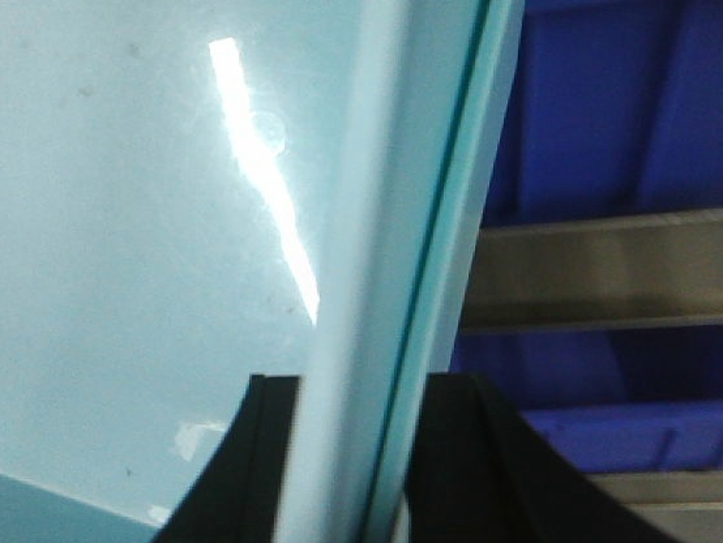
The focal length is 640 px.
measured depth of pixel [356, 38]:
17.4 centimetres
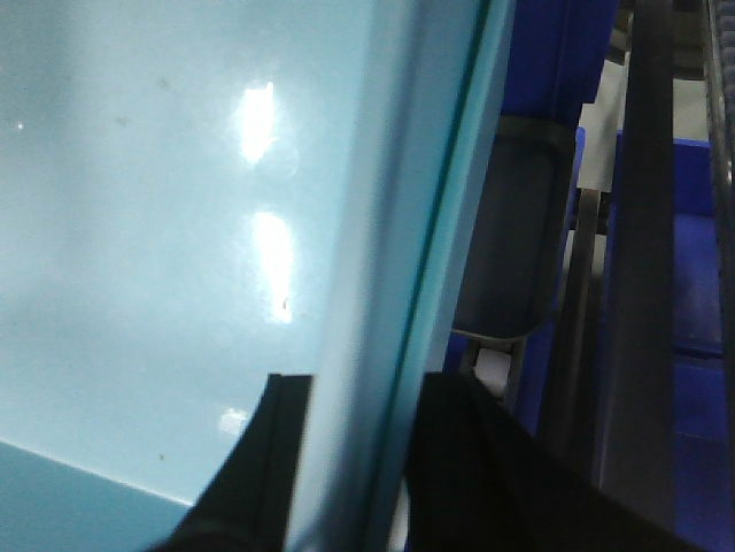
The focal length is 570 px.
measured depth of the dark blue crate at pixel [574, 69]:
45.5 centimetres
